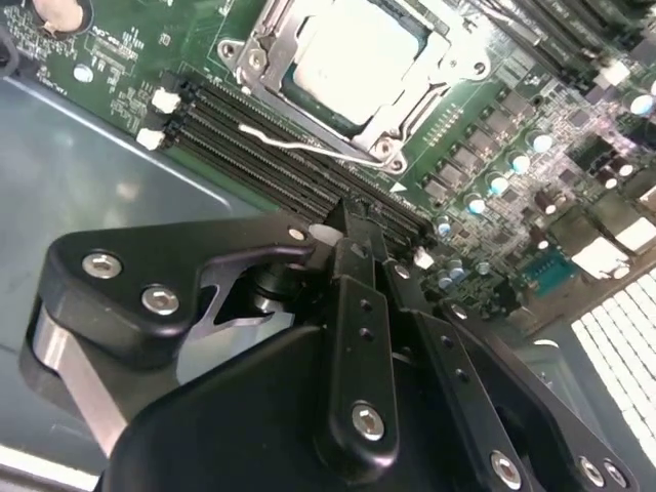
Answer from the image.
<question>Compute the depth of the spot at pixel x=469, y=209 in camera coordinates.</question>
<answer>About 20.6 centimeters from the camera.</answer>
<question>Estimate, in the real 3D scene, the distance from the spot at pixel x=394, y=224 to the socket located at x=353, y=67.</question>
<answer>Looks like 8.5 centimeters.</answer>
<question>Camera distance of the spot at pixel x=211, y=122?</question>
<answer>19.2 centimeters or so.</answer>
<question>Compare the socket located at x=353, y=67 with the spot at pixel x=394, y=224: which one is closer to the camera?</question>
<answer>The socket located at x=353, y=67 is closest.</answer>
<question>Is it more than 22 centimeters from the camera to the spot at pixel x=346, y=82?</question>
<answer>Nope.</answer>
<question>I'm trying to figure out if the spot at pixel x=541, y=261 or the spot at pixel x=341, y=31 is closer to the camera. Which?</question>
<answer>The closer one is the spot at pixel x=341, y=31.</answer>
<question>Can you tell how far the spot at pixel x=324, y=402 is from the camera?</question>
<answer>I'd say 6.5 centimeters.</answer>
